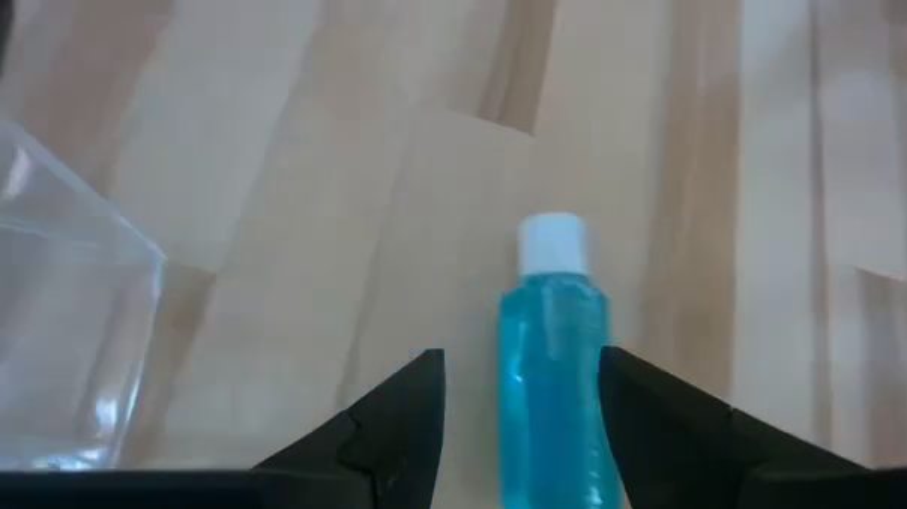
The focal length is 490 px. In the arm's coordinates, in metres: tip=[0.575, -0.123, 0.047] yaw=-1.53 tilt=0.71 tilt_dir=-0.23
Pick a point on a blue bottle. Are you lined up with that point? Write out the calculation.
Blue bottle: at (559, 470)
Going straight down, the gripper lands at: (483, 383)
Offset right in the image: about 0.016 m
Offset up in the image: about -0.025 m
Image right, in the arm's axes = (cos(yaw), sin(yaw)) = (cos(-1.53), sin(-1.53)) = (0.041, -0.999)
Image up, in the arm's axes = (-sin(yaw), cos(yaw)) = (0.999, 0.041)
Move = offset right * image right + offset up * image up = 0.016 * (0.041, -0.999) + (-0.025) * (0.999, 0.041) = (-0.024, -0.017) m
Target = tip + move = (0.575, -0.123) + (-0.024, -0.017) = (0.551, -0.140) m
Length of the move = sqrt((-0.024)^2 + (-0.017)^2) = 0.029 m
Lined up (within 0.02 m)? 0.029 >= 0.02, so no
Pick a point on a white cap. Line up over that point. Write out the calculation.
White cap: at (551, 234)
Going straight down, the gripper lands at: (483, 383)
Offset right in the image: about 0.018 m
Offset up in the image: about 0.044 m
Image right, in the arm's axes = (cos(yaw), sin(yaw)) = (cos(-1.53), sin(-1.53)) = (0.041, -0.999)
Image up, in the arm's axes = (-sin(yaw), cos(yaw)) = (0.999, 0.041)
Move = offset right * image right + offset up * image up = 0.018 * (0.041, -0.999) + 0.044 * (0.999, 0.041) = (0.045, -0.016) m
Target = tip + move = (0.575, -0.123) + (0.045, -0.016) = (0.620, -0.139) m
Length of the move = sqrt(0.045^2 + (-0.016)^2) = 0.048 m
Lined up already (within 0.02 m)? 0.048 >= 0.02, so no
